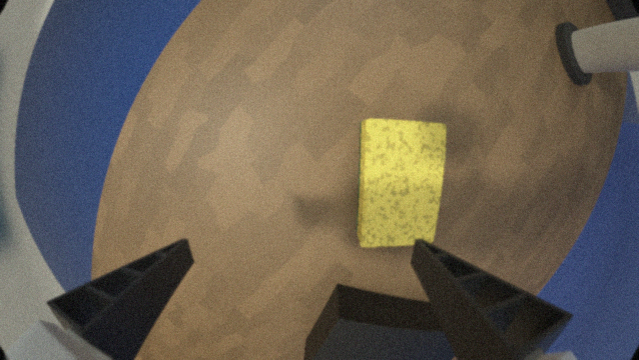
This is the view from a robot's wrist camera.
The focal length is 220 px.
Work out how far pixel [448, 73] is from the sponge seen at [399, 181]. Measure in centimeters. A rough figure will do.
About 11 cm.
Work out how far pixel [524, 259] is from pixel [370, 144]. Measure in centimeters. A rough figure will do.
About 27 cm.
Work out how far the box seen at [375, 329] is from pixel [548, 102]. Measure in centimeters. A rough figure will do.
About 30 cm.
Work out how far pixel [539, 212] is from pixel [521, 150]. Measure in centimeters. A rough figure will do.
About 9 cm.
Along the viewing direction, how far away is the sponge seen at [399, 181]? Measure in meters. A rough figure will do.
Estimated at 0.14 m.
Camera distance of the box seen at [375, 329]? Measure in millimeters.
Close to 153 mm.
